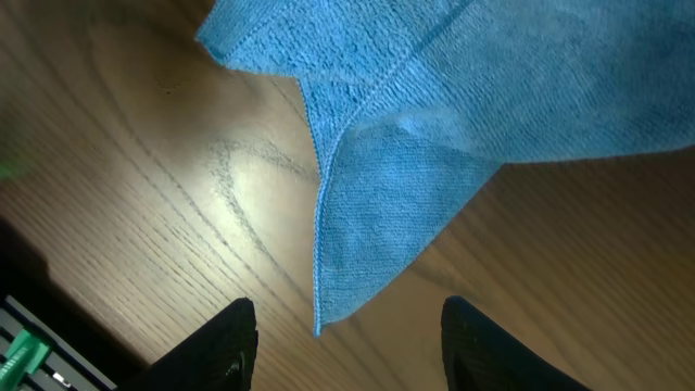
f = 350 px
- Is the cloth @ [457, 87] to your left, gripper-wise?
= nope
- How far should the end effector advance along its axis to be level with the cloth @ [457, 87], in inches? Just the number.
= 3.1
